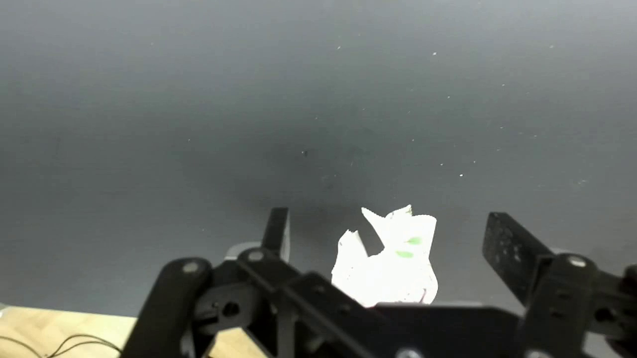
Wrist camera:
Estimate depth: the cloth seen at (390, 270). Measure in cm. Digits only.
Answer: 33.1
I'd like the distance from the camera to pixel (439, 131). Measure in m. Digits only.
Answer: 0.505
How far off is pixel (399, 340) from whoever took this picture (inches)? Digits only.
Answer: 2.9
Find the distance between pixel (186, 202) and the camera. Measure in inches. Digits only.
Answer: 21.9
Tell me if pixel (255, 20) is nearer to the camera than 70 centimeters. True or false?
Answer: true
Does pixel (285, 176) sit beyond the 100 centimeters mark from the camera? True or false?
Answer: false
